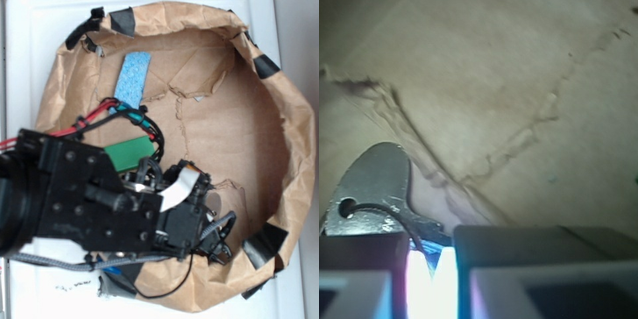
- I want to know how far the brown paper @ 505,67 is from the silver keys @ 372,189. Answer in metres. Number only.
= 0.054
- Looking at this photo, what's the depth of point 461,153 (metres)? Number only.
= 0.084
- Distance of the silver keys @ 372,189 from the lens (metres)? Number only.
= 0.080
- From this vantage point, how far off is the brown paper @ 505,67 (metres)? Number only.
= 0.090
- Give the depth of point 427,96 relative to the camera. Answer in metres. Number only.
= 0.088
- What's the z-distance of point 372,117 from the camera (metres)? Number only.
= 0.085
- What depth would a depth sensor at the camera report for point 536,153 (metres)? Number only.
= 0.085
